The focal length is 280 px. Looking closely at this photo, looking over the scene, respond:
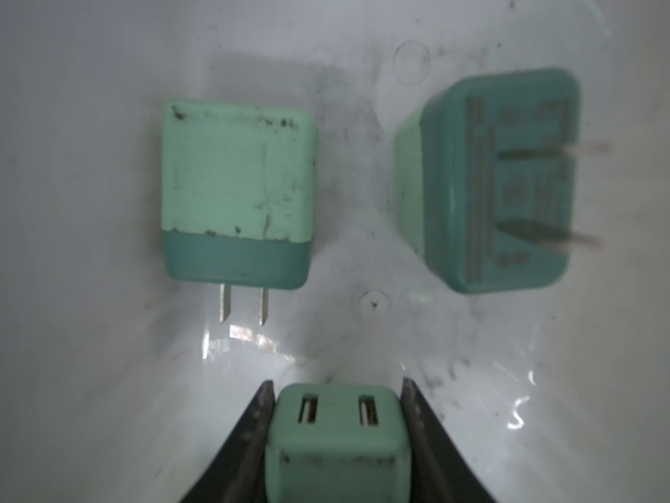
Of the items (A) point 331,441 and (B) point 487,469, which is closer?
(A) point 331,441

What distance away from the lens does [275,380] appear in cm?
11.9

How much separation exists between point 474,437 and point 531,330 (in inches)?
2.02

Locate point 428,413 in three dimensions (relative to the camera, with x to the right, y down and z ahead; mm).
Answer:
(26, 42, 80)

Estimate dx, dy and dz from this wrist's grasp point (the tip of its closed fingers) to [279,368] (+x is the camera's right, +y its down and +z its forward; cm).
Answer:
(-2.4, -0.4, 2.2)

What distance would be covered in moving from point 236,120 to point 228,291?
0.204ft

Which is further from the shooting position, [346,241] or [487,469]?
[487,469]

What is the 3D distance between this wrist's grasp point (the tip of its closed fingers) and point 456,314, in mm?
56

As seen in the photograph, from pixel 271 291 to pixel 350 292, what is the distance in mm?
31

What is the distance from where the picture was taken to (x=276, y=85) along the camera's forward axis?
0.309 feet

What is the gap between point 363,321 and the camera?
113mm

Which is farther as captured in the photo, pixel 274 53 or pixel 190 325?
pixel 190 325

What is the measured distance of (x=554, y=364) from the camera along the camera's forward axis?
0.117 metres

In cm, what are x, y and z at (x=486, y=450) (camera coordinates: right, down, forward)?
(6.7, 8.2, 12.6)

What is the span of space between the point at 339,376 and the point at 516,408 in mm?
78

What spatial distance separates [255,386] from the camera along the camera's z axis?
4.72 inches

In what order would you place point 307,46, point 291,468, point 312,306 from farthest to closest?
1. point 312,306
2. point 307,46
3. point 291,468

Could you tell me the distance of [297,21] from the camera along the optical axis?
90 millimetres

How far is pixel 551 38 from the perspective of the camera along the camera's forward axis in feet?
0.295

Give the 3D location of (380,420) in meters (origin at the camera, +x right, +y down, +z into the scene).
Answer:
(0.012, 0.042, 0.076)

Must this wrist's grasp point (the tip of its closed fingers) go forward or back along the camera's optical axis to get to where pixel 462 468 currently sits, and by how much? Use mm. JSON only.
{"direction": "back", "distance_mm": 32}

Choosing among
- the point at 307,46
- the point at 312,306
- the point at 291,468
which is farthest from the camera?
the point at 312,306

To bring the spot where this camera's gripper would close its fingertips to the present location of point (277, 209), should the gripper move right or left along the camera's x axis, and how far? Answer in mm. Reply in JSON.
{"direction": "left", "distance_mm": 17}

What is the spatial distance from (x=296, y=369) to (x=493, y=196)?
96 mm

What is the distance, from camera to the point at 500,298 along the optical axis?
0.363 feet

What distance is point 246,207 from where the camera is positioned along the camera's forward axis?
0.076 m
